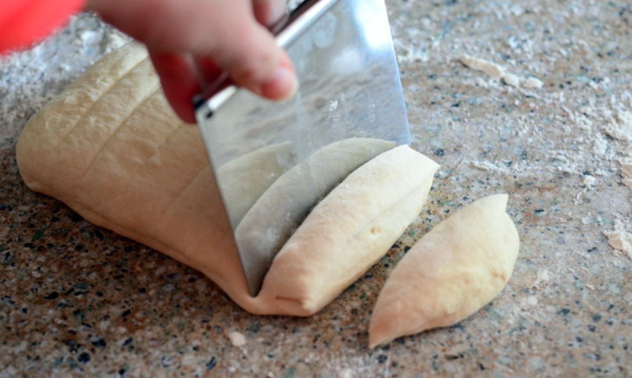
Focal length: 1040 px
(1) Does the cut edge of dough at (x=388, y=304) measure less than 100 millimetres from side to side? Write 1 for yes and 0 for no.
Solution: 1
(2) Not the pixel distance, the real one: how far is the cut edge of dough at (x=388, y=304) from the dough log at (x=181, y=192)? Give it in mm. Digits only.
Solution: 143
